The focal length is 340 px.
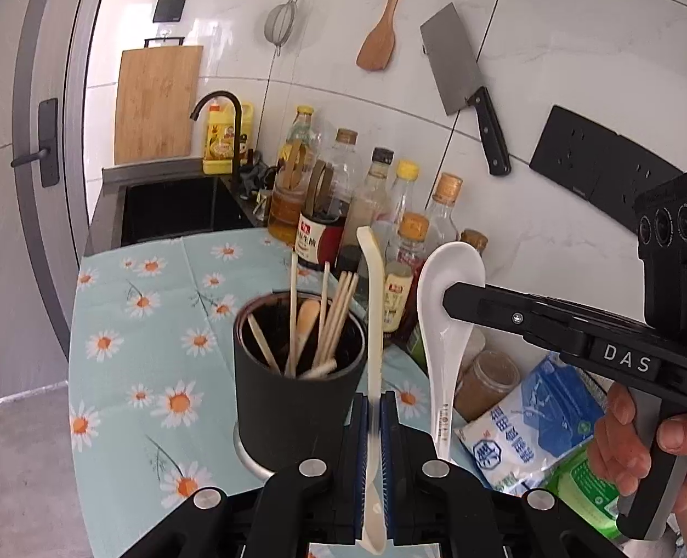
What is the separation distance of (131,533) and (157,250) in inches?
20.17

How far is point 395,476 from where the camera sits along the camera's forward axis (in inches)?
2.89

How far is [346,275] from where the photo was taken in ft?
0.94

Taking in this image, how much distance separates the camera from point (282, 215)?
69.1cm

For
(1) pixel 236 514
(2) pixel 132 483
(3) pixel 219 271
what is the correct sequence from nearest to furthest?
(1) pixel 236 514 → (2) pixel 132 483 → (3) pixel 219 271

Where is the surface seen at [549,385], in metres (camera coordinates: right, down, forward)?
(0.236, 0.119, 0.324)

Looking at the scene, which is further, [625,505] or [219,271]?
[219,271]

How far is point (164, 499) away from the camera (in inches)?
9.66

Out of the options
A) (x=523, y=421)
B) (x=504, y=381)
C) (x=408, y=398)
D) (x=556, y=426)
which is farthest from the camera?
(x=408, y=398)

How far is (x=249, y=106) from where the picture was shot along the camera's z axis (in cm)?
96.2

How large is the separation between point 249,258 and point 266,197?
19.7cm

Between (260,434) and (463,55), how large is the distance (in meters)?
0.52

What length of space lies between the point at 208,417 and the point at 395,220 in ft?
1.22

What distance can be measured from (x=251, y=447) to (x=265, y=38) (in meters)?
1.12

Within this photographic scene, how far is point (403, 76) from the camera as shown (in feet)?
1.65

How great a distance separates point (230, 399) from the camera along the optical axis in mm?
368

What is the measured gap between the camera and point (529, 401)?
0.33 m

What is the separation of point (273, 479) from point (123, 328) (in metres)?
0.46

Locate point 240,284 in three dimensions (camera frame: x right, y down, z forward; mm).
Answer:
(-175, 6, 559)

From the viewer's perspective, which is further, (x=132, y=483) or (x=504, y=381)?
(x=504, y=381)

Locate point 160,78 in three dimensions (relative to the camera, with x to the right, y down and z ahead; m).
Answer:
(-0.550, -0.606, 0.769)

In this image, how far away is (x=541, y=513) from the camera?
51 millimetres

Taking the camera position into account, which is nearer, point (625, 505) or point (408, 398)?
point (625, 505)
